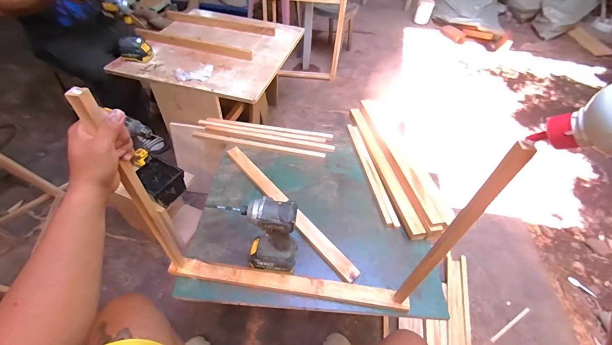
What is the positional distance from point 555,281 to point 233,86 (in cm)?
161.2

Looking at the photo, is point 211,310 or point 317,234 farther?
point 211,310

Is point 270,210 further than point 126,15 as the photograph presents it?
No

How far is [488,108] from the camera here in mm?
2347

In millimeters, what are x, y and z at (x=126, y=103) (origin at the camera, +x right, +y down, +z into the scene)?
(-896, -341, 1398)

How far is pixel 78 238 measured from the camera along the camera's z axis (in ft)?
1.161

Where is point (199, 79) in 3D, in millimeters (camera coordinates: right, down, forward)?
(-422, -371, 1117)

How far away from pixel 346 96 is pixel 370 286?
5.450 feet

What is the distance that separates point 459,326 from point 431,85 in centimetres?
196.9

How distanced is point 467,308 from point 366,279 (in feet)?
2.181

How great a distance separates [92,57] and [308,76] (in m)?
1.367

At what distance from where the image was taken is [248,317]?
105.8 centimetres

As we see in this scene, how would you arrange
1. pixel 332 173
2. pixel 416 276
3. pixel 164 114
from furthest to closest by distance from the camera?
1. pixel 164 114
2. pixel 332 173
3. pixel 416 276

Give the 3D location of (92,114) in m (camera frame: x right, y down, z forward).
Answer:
(-0.271, -0.074, 0.356)

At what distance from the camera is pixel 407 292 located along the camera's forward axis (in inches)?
24.72

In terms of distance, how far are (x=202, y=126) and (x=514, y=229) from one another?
1513 millimetres

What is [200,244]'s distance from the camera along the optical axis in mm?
774

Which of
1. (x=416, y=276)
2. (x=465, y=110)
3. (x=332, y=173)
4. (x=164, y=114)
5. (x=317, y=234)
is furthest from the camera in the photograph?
(x=465, y=110)

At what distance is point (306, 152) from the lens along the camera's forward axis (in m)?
1.024

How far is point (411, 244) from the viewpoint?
795 millimetres

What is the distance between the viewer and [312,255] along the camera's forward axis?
2.494ft

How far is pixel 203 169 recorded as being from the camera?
4.365 ft

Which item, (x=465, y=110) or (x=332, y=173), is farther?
(x=465, y=110)
